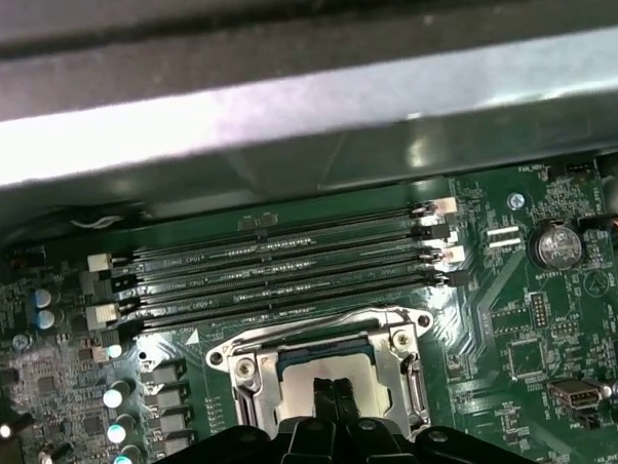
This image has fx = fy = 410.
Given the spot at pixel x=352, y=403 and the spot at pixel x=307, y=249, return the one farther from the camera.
spot at pixel x=307, y=249
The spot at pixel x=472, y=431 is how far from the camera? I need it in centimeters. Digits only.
18.4
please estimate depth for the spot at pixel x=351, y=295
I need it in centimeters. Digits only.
18.1
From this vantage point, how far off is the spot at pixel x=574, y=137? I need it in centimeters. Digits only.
14.7
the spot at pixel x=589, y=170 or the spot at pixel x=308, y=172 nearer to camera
spot at pixel x=308, y=172
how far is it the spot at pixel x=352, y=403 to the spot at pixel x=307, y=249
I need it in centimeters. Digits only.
7.0
